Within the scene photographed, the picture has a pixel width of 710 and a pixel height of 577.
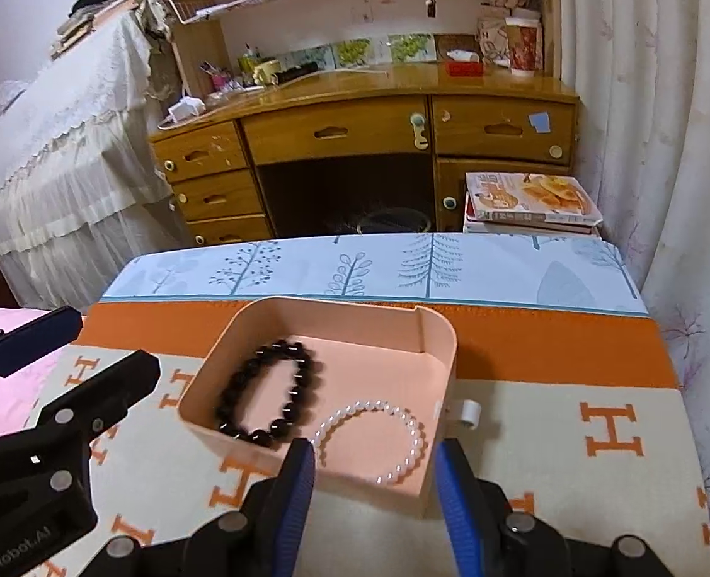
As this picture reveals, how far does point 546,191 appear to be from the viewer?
67.0 centimetres

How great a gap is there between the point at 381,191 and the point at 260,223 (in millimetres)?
414

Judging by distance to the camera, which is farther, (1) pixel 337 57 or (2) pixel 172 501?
(1) pixel 337 57

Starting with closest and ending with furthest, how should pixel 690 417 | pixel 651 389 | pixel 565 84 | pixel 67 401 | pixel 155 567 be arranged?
1. pixel 155 567
2. pixel 67 401
3. pixel 651 389
4. pixel 690 417
5. pixel 565 84

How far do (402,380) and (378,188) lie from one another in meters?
1.069

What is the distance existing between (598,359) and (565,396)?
5.0 centimetres

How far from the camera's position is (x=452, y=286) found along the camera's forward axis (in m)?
0.354

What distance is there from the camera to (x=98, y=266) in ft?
4.305

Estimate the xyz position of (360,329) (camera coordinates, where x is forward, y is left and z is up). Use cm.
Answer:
(29.9, -0.4, -3.2)

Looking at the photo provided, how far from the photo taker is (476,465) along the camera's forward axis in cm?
21.9

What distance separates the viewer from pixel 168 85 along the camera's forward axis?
1.116 metres

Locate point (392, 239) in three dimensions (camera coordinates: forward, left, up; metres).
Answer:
(0.431, -0.042, 0.055)

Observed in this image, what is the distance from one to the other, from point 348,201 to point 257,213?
0.348 m

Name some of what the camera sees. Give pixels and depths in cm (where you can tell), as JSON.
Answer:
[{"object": "white pearl bracelet", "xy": [373, 440]}, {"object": "blanket", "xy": [613, 437], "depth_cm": 20.8}, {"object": "pink tray", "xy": [439, 339], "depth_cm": 26.9}, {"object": "black bead bracelet", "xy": [272, 389]}]

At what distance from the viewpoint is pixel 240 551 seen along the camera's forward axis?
0.065m

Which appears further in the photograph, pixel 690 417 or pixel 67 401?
pixel 690 417

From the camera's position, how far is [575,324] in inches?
11.48

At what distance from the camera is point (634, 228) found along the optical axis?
20.79 inches
